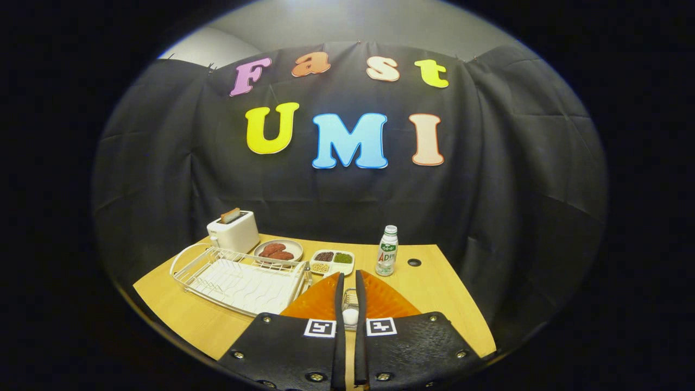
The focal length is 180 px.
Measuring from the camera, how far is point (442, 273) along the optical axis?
0.52 m

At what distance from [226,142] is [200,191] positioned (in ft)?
1.22

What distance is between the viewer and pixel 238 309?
29.5 cm

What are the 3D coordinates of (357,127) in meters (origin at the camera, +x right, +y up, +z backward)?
(0.024, 0.396, -0.748)

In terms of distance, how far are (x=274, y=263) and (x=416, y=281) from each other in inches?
19.05

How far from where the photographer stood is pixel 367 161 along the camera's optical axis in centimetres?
78.8

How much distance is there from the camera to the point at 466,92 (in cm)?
64.2

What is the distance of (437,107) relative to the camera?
2.294ft

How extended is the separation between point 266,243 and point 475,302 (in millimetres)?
1103

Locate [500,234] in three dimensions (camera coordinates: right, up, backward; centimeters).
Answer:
(68.6, -17.0, -59.5)

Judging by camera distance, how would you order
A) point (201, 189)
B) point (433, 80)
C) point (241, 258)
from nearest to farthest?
point (241, 258), point (433, 80), point (201, 189)

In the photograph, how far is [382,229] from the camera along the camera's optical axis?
0.87m

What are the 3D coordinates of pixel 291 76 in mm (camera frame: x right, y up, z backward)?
(-322, 773, -671)

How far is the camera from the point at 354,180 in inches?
31.98

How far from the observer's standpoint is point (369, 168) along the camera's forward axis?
795 millimetres

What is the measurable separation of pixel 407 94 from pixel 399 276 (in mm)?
919

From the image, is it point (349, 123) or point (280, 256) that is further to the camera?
point (349, 123)

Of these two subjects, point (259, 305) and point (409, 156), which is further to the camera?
point (409, 156)

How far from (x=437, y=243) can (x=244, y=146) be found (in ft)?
3.93

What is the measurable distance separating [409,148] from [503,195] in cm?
52.0

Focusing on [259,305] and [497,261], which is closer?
[259,305]

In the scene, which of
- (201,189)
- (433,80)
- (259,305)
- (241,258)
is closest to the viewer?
(259,305)

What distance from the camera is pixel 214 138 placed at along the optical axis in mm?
752
